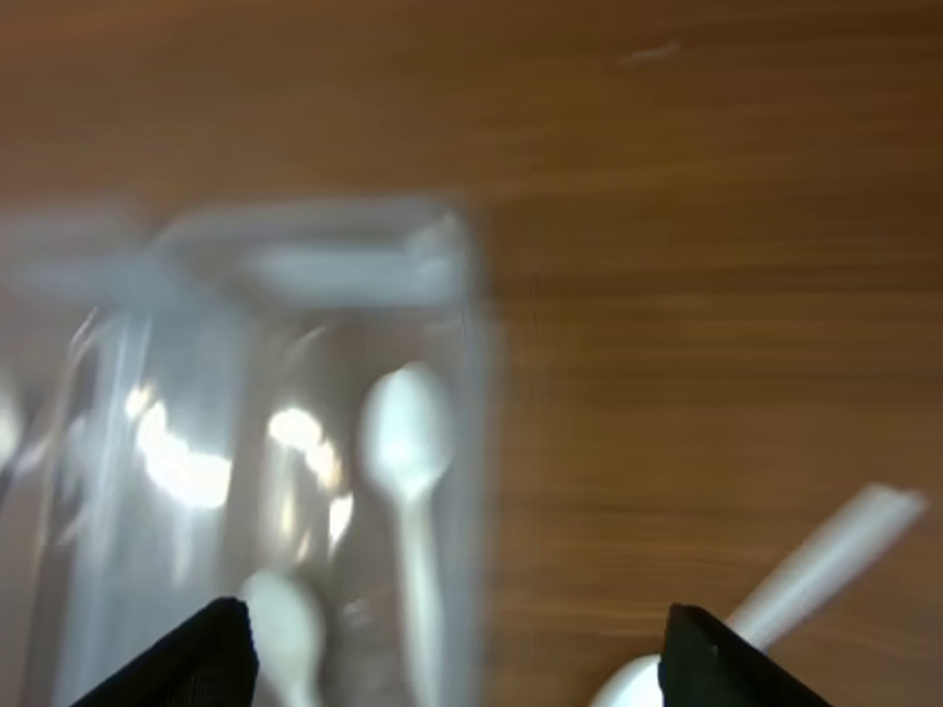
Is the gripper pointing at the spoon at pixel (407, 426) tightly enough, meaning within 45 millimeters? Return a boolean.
false
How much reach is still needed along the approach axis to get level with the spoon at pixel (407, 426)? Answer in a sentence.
In the gripper's forward direction, the gap from the tips to the spoon at pixel (407, 426) measures 21.8 centimeters.
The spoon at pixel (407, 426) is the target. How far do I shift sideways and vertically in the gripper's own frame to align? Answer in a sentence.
The sideways and vertical offset from the gripper's axis to the spoon at pixel (407, 426) is 2.4 centimeters to the left and 8.5 centimeters down.
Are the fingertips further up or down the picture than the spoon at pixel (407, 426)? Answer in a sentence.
In the picture, the fingertips appear further down.
